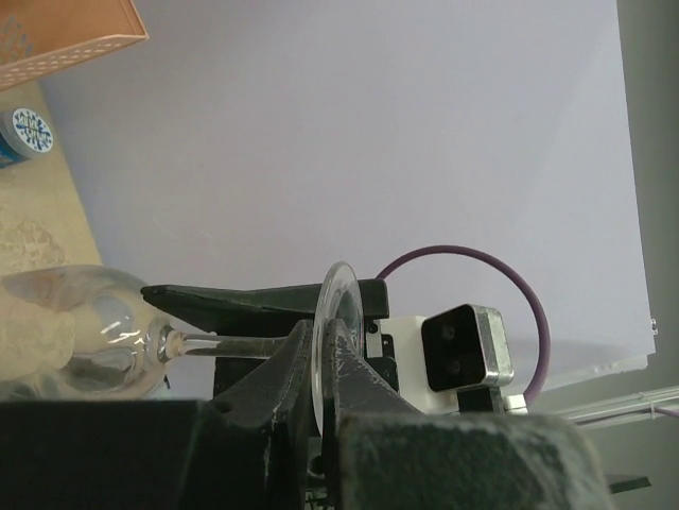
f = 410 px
What is the distance between the camera and the surface at 367,204? A rough figure will do. Tell me briefly. Around 72 cm.
What is the distance between the camera and the surface at 334,21? A rough figure will do. Tell me briefly. Around 66 cm.
What is the distance between the camera and the surface at 216,118? A rough figure will do. Tell me briefly. Around 69 cm.
What is the distance between the camera and the surface at 487,166? A rough figure will do. Tell me briefly. Around 70 cm.
